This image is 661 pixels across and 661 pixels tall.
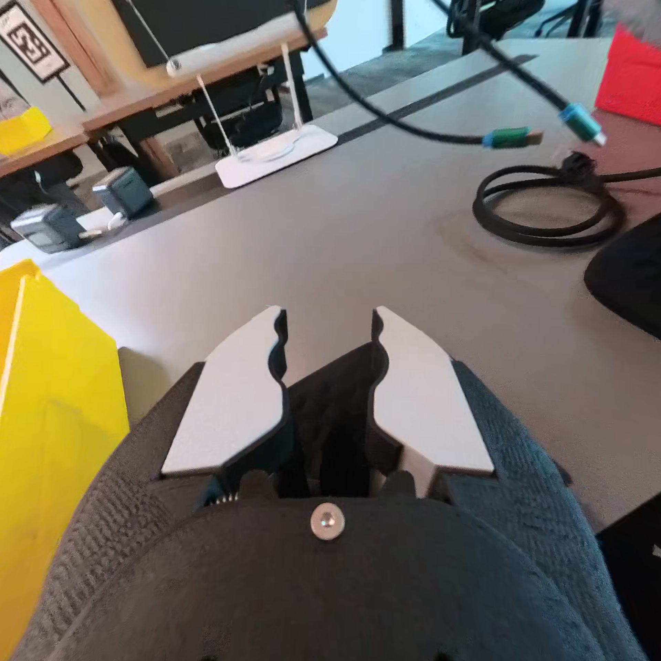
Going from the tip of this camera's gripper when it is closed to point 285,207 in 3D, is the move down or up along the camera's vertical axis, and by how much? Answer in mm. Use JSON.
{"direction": "up", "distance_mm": 169}

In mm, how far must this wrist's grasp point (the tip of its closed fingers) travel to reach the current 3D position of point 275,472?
103

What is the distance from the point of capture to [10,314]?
23.7 centimetres

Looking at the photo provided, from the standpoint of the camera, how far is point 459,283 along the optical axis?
247mm

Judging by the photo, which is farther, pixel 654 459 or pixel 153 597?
pixel 654 459

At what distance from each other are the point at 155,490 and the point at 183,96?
195.1 cm

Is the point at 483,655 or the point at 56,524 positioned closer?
the point at 483,655

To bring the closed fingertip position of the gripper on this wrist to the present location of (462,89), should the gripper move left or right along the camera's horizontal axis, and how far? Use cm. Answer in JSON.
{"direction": "right", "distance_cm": 25.5}

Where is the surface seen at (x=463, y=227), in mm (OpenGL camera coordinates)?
(140, 109, -292)

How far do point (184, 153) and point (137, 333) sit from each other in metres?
3.900

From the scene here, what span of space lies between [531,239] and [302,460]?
10.32 inches

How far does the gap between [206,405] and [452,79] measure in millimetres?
801

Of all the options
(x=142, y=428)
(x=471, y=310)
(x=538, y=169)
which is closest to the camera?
(x=142, y=428)

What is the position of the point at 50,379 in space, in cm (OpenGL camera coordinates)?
(-17.2, -3.0, -17.0)

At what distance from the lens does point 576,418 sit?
0.165m

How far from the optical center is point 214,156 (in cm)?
295.5

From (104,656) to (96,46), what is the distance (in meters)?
2.888

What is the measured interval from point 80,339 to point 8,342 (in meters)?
0.085

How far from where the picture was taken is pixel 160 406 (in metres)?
0.076

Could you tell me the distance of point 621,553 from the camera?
0.128 m

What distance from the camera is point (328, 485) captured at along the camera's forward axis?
0.157 metres

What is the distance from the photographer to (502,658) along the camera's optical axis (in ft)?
0.118

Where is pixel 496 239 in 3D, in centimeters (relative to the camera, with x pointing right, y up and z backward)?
(16.2, 8.8, -26.9)

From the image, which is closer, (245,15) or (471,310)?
(471,310)

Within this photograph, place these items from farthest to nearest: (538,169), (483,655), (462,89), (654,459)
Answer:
(462,89) → (538,169) → (654,459) → (483,655)

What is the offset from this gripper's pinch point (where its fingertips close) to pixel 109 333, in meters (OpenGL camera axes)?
(-0.250, -0.013, -0.171)

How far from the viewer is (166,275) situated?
363 mm
